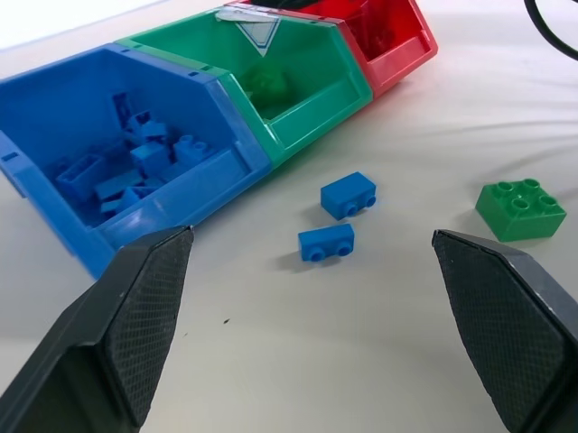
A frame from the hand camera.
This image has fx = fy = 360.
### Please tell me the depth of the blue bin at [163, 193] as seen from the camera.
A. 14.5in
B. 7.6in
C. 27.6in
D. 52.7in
B

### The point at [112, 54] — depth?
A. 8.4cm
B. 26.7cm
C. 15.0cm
B

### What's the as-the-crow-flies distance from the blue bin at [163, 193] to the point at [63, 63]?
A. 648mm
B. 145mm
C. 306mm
B

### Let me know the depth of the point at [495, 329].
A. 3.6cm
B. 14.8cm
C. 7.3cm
C

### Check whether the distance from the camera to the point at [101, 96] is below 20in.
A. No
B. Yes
B

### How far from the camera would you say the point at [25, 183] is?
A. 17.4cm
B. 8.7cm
A

